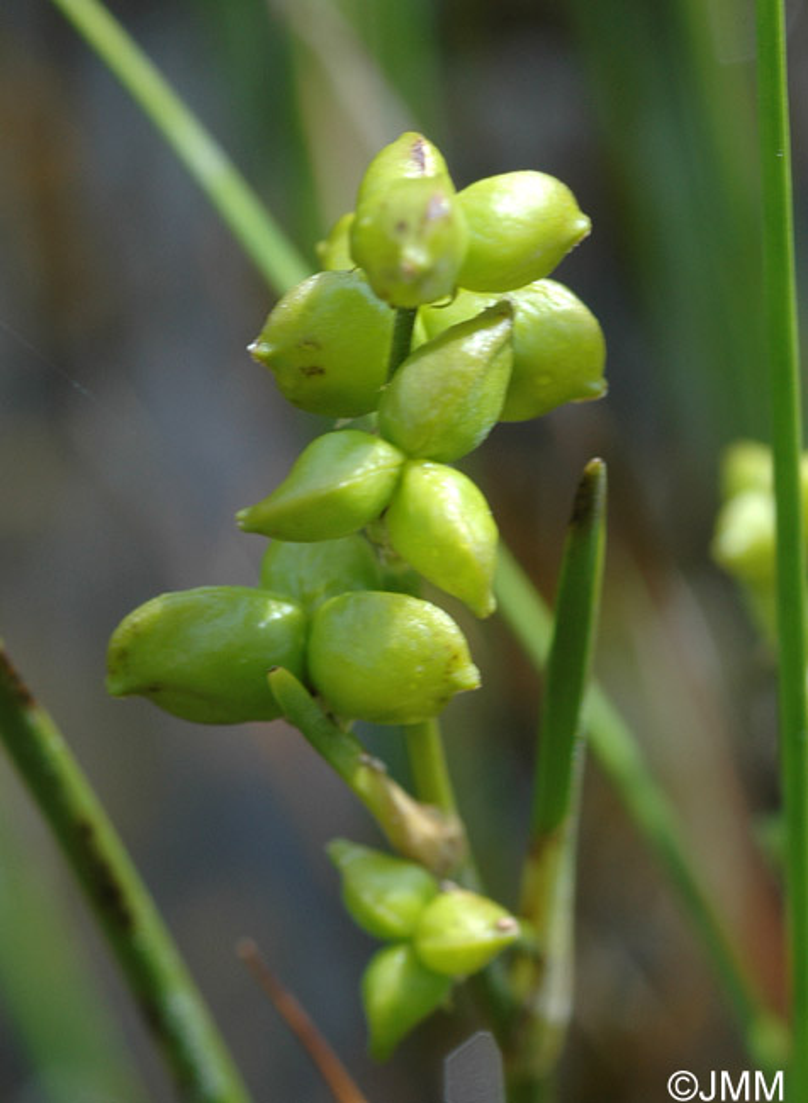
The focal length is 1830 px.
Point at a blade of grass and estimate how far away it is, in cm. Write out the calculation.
Location: (561, 801)
Endpoints: (525, 1102), (596, 460)
Apparent size = sqrt((596 - 525)^2 + (1102 - 460)^2) = 646 px
Real size: about 2.3 cm
Depth = focal length * real size / apparent size = 1830 * 2.3 / 646 = 6.5 cm
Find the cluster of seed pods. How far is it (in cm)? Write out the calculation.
Location: (386, 506)
Endpoints: (372, 1049), (433, 146)
Apparent size = sqrt((433 - 372)^2 + (1049 - 146)^2) = 905 px
Real size: about 2.8 cm
Depth = focal length * real size / apparent size = 1830 * 2.8 / 905 = 5.7 cm
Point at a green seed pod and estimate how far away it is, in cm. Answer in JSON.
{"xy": [207, 652], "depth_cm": 5.7}
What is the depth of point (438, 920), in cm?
6.0
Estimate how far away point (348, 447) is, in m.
0.055
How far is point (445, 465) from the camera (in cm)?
5.7
